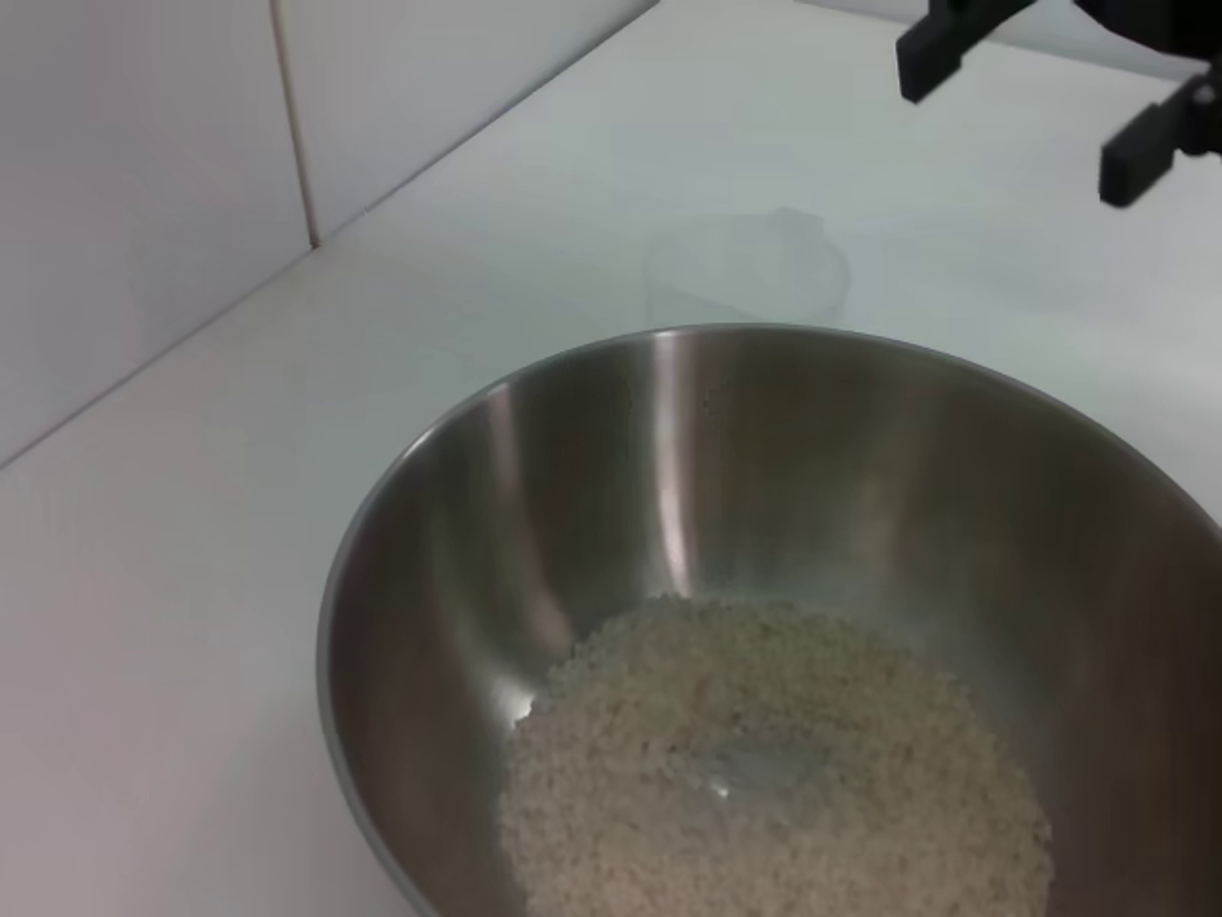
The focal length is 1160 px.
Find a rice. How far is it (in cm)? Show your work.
Position in the image: (913, 816)
Edge pixels: (508, 757), (1012, 757)
Size in the image = 1012 - 508 = 504 px
Actual size: about 14.3 cm
Distance from the camera = focal length * actual size / size in the image = 1160 * 14.3 / 504 = 32.9 cm
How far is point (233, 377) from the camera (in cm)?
47.3
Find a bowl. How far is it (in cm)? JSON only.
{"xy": [884, 482], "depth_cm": 36.4}
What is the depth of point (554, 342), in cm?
49.0
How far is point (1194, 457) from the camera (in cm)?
43.9
